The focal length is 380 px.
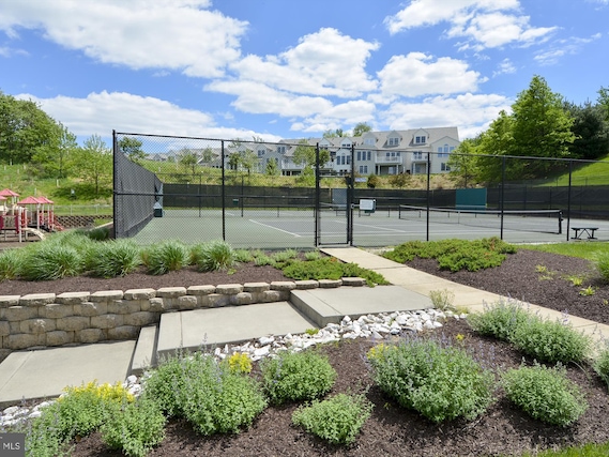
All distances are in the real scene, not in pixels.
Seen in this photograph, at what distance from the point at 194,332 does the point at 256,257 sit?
3.01m

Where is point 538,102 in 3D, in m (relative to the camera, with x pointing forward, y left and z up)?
(40.80, -24.65, 13.30)

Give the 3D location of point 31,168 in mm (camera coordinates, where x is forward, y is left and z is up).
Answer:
(40856, 30014, 6583)

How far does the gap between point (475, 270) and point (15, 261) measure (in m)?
7.75

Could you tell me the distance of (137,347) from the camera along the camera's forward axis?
446 cm

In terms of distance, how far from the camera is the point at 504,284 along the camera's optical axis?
6317mm

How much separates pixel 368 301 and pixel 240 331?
1.84 metres

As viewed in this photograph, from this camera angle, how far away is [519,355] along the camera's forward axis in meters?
3.46

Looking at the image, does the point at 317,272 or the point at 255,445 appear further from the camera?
the point at 317,272

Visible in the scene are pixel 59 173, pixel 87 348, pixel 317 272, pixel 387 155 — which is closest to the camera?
pixel 87 348

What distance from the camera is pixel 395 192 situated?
31.8 m

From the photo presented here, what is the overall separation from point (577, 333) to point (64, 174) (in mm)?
47033

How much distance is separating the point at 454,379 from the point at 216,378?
5.40 ft

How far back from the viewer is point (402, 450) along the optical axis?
237 centimetres

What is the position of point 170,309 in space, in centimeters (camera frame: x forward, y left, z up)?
(532, 190, -115)

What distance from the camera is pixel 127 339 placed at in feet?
16.9

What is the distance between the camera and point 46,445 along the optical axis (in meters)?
2.26

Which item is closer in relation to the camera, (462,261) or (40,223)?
(462,261)

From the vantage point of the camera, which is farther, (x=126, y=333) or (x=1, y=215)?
(x=1, y=215)

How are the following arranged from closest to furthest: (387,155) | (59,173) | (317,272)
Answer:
(317,272) → (59,173) → (387,155)

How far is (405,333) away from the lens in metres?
3.98

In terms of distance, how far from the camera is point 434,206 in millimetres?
30893

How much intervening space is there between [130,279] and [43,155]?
4535 centimetres
